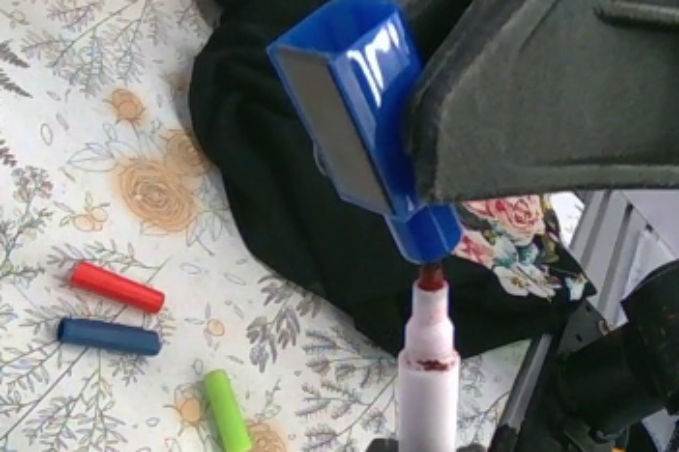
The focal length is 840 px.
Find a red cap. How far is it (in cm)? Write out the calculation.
Position in the image: (86, 277)
Opposite edges: (72, 271), (164, 303)
Size in the image = √((164 - 72)² + (303 - 271)²) = 97 px
Actual size ≈ 4.1 cm
Distance = focal length · actual size / size in the image = 840 · 4.1 / 97 = 35.5 cm
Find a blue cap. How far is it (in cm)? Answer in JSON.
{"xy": [343, 58], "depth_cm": 8.9}
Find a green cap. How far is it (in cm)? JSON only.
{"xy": [217, 387], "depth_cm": 38.2}
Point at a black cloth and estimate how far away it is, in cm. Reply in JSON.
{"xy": [314, 234], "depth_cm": 45.1}
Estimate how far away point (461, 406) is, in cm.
50.7
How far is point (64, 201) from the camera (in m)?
0.382
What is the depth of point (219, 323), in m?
0.411
